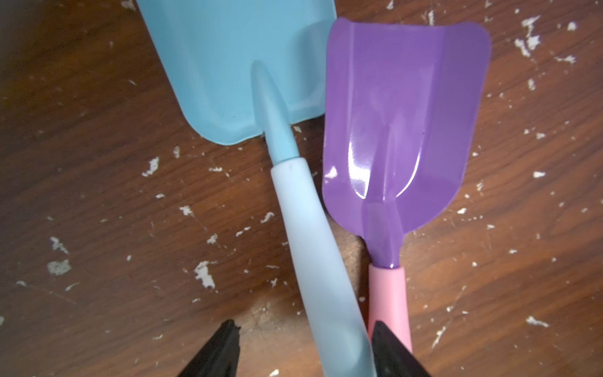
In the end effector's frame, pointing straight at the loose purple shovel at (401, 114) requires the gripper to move up.
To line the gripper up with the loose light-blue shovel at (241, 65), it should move 3 centimeters to the left and 9 centimeters up.
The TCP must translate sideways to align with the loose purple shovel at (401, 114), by 5 centimeters to the right.
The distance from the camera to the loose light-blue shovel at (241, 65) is 10 centimeters.
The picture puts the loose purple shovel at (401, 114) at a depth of 10 centimeters.
